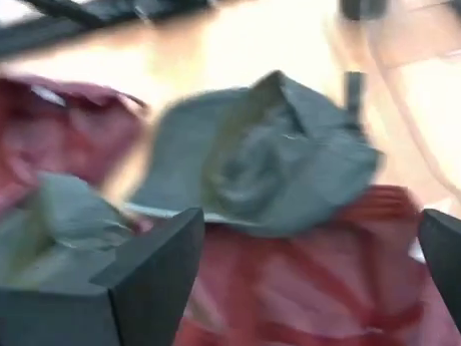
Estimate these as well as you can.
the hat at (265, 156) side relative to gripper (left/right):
Left
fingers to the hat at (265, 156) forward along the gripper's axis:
24 centimetres
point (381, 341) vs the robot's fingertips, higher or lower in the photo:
Lower
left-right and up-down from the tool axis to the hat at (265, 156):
Left by 2 centimetres, then down by 5 centimetres
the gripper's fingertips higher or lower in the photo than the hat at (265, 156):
Lower
